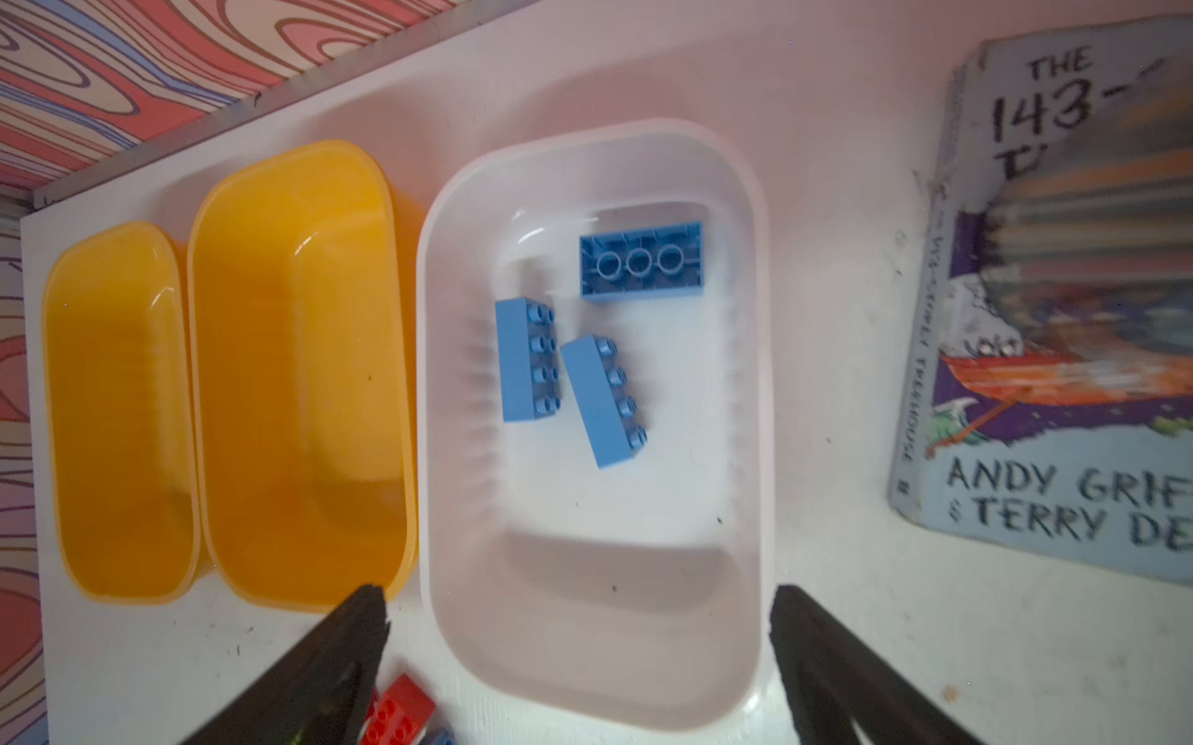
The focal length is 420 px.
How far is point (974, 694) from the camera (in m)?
0.193
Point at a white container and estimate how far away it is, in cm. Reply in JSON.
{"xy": [598, 580], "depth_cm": 24.6}
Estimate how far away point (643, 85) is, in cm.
24.3
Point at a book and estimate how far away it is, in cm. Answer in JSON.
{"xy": [1046, 441], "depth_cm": 16.8}
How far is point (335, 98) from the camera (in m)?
0.318
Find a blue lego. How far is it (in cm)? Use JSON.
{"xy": [594, 374], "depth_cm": 21.4}
